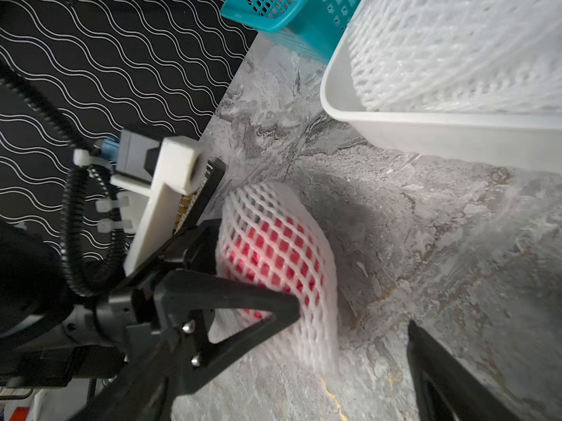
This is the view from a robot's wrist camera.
[request] Tool tip moves 0.034 m along its heading. Still short of the apple located at x=270, y=250 afterwards?
[reply] Yep.
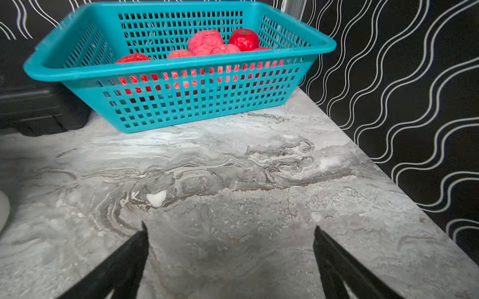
[request] Tool tip moves 0.53 m along its heading. Still short of the netted apples located at x=204, y=41 afterwards?
[reply] Nope.
